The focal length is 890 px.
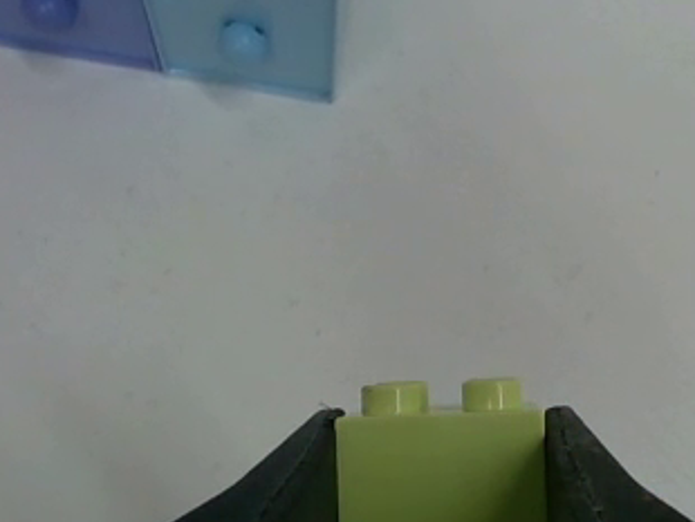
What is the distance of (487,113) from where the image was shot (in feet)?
1.31

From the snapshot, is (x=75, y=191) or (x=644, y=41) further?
(x=644, y=41)

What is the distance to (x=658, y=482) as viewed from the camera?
13.18 inches

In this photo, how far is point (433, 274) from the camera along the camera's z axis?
1.204ft

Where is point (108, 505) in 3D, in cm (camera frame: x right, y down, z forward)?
(-8.4, 8.7, 32.6)

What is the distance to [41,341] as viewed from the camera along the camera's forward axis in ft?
1.15

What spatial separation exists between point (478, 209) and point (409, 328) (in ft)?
0.21

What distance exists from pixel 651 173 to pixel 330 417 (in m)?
0.29

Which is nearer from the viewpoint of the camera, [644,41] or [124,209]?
[124,209]

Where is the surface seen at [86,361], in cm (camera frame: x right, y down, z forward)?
(-9.7, 3.8, 34.7)

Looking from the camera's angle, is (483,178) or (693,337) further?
(483,178)

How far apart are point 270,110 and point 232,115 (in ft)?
0.05

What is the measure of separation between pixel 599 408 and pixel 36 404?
21.4 cm

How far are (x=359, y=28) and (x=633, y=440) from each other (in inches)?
8.69

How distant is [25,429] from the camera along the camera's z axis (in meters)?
0.34

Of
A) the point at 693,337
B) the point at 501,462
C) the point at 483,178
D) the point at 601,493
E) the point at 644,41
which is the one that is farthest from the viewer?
the point at 644,41

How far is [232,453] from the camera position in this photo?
0.33 m

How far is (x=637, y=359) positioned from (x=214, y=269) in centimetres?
17.6

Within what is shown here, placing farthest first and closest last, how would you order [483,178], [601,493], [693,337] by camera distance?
1. [483,178]
2. [693,337]
3. [601,493]

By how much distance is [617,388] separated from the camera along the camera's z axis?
0.35 m

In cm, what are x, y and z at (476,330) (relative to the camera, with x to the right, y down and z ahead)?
(5.3, 2.8, 35.8)

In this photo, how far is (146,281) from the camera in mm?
361

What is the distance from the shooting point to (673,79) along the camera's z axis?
41.4 cm
